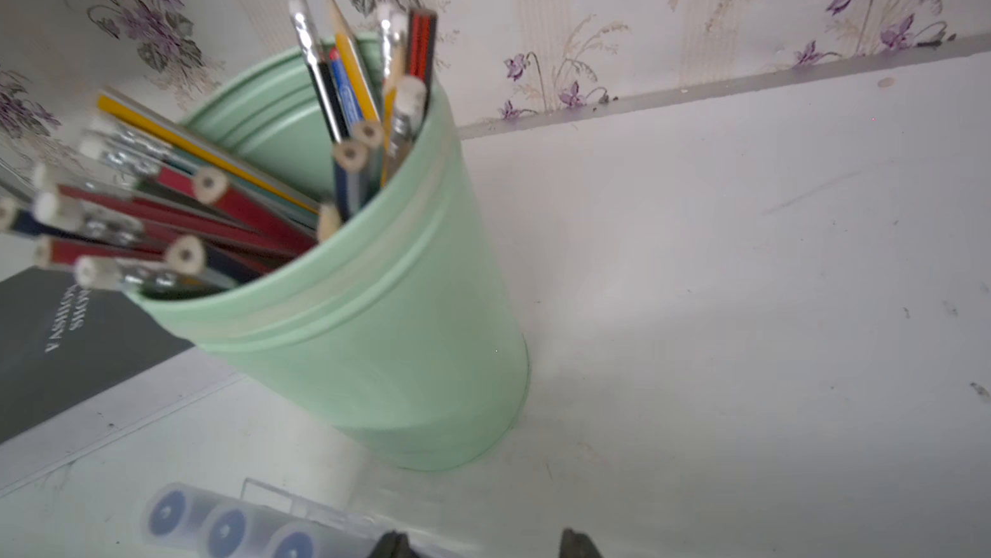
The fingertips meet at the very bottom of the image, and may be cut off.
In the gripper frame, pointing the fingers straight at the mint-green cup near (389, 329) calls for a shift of 26 mm to the left and 28 mm up.
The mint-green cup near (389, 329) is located 60 mm from the end effector's fingertips.
